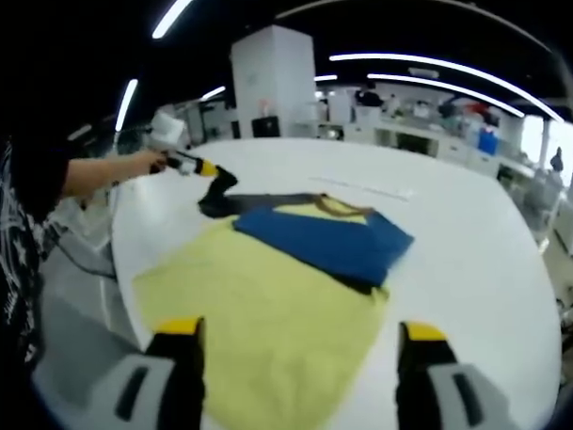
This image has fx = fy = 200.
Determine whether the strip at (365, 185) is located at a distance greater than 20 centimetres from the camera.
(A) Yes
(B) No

(A) Yes

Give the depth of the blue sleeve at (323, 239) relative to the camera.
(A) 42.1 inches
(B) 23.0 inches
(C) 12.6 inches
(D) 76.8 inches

(C) 12.6 inches

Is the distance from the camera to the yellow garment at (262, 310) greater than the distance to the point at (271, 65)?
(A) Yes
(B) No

(B) No

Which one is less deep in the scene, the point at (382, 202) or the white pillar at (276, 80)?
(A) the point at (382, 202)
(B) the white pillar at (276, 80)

(A) the point at (382, 202)

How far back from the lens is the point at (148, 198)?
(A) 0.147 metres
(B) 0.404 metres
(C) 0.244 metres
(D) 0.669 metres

(D) 0.669 metres

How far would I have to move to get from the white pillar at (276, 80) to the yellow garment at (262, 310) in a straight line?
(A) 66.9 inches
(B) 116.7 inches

(B) 116.7 inches

